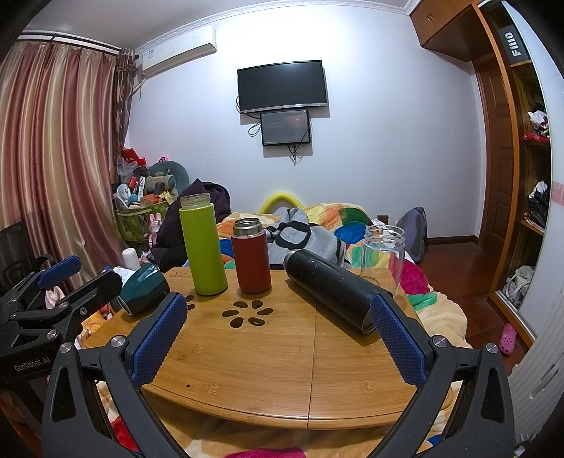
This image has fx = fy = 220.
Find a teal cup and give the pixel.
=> column 145, row 289
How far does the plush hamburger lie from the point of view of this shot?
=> Not in frame
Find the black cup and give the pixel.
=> column 331, row 292
